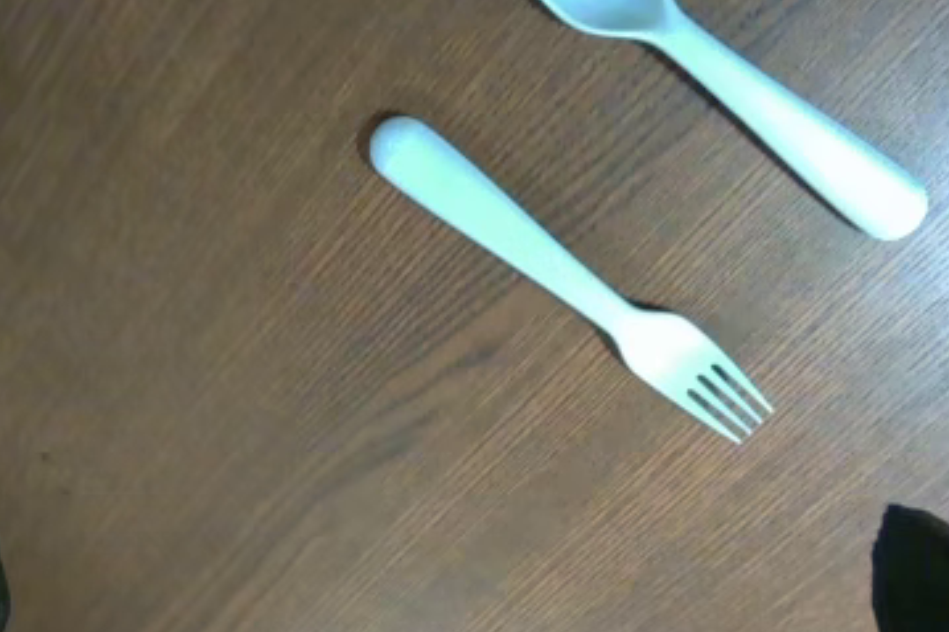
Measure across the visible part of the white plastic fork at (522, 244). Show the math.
Real size ≈ 16.8 cm
Opposite edges: (373, 133), (759, 420)
Size in the image = √((759 - 373)² + (420 - 133)²) = 481 px
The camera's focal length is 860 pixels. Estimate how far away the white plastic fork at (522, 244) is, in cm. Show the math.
Distance = focal length · real size / size in the image = 860 · 16.8 / 481 = 30.0 cm
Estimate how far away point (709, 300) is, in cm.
29.3
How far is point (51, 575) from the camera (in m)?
0.353
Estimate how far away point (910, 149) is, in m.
0.273
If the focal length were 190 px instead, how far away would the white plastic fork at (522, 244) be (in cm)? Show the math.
Distance = focal length · real size / size in the image = 190 · 16.8 / 481 = 6.6 cm
